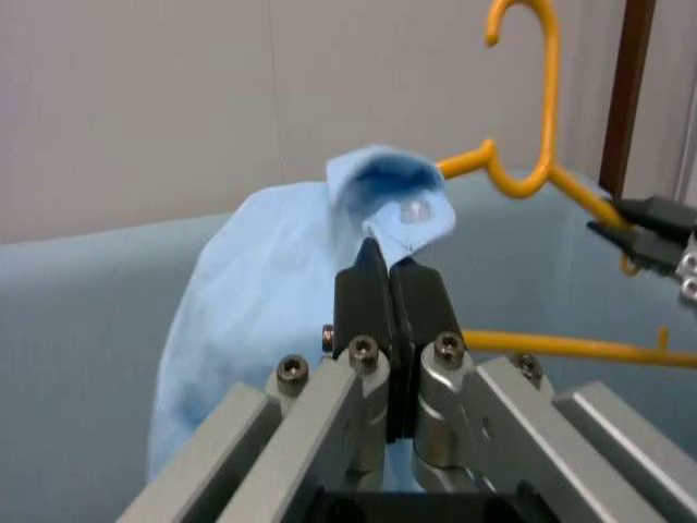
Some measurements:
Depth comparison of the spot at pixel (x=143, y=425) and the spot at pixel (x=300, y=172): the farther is the spot at pixel (x=300, y=172).
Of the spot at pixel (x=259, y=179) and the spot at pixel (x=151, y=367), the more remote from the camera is the spot at pixel (x=259, y=179).
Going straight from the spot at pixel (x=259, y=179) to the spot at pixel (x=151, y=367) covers 32.1 cm.
